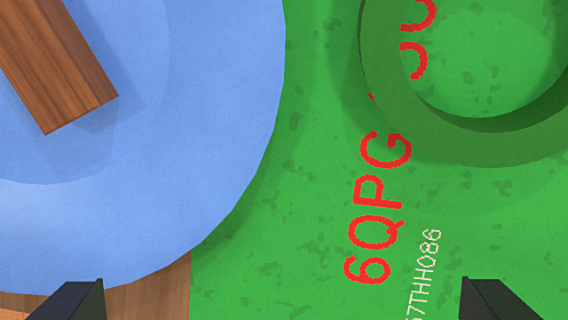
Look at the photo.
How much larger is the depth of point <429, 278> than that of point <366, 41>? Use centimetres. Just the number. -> 5.7
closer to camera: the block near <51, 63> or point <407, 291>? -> block near <51, 63>
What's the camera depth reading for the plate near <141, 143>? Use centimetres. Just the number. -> 24.5
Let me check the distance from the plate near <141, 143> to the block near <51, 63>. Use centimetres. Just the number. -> 5.2
